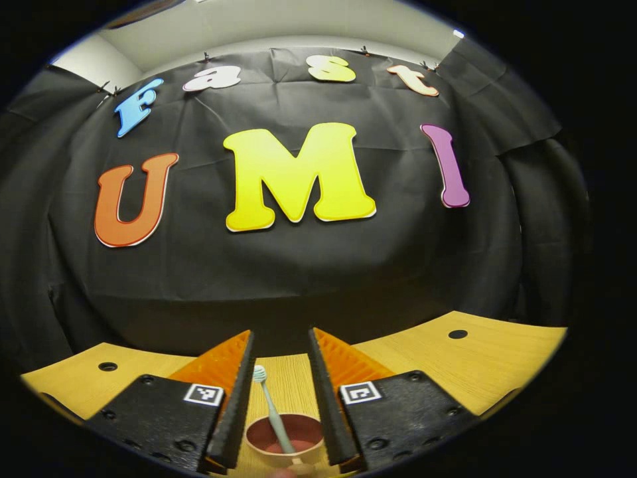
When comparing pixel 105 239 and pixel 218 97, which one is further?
pixel 218 97

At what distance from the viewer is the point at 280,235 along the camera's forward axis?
1.361 feet

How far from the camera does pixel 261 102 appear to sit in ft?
1.54

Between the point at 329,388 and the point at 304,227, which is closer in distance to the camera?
the point at 329,388

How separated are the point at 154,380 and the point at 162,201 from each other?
1.567 feet

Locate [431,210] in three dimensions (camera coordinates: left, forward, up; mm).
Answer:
(-293, 486, 84)

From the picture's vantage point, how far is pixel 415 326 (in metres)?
0.46

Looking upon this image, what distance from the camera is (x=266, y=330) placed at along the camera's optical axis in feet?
1.23

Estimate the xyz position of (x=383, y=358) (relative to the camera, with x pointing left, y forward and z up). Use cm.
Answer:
(-13.9, 34.4, -26.1)

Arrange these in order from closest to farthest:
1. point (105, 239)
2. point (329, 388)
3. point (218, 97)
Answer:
point (329, 388), point (105, 239), point (218, 97)

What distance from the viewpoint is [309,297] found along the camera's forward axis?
397 mm

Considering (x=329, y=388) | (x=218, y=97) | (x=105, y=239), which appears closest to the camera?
(x=329, y=388)

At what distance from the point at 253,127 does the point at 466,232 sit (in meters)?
0.66

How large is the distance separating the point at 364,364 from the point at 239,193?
0.42 metres

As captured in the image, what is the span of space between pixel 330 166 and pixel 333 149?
0.203 ft

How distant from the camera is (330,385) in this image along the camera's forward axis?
0.07 m

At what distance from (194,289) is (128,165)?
1.462 ft

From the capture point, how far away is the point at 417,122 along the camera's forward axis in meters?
0.53

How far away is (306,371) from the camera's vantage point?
32.6cm

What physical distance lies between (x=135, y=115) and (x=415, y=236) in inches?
37.22

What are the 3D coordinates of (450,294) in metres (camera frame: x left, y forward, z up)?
(-0.366, 0.478, -0.162)

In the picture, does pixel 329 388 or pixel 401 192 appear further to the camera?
pixel 401 192

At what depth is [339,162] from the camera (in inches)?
18.67
